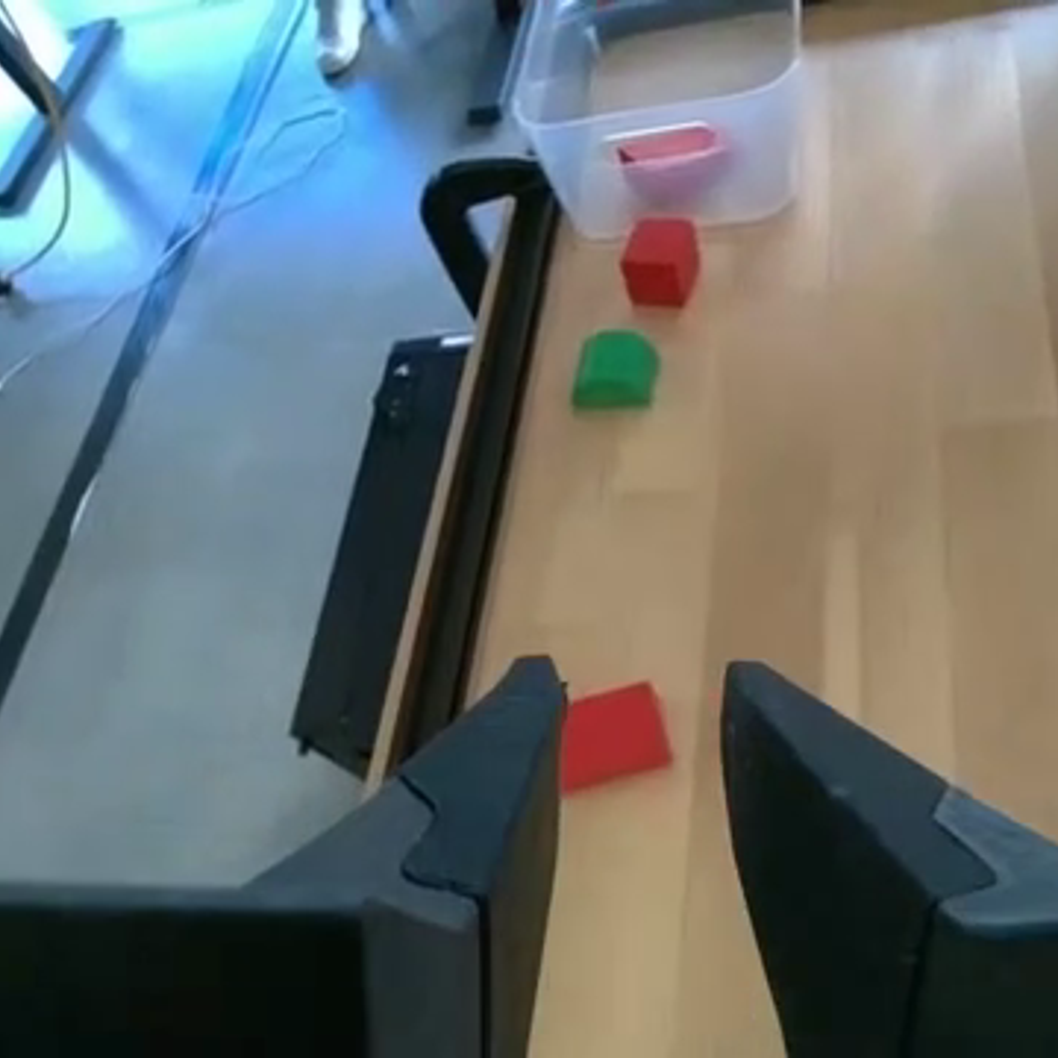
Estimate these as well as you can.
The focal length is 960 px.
**Question:** how wide the green block near <618, 368> is (centimeters)? No need to be exact. Reply in plain English.
**Answer:** 4 cm or so.

**Question:** Taking depth into account, what's the distance between the green block near <618, 368> and the red block near <612, 724> (centimeters)? No need to be exact. Reply in plain English.
**Answer:** Roughly 17 cm in a straight line.

**Question:** What's the z-distance of the red block near <612, 724> from the camera (centimeters)? No need to be exact. Reply in plain English.
**Answer:** The red block near <612, 724> sits about 37 cm away.

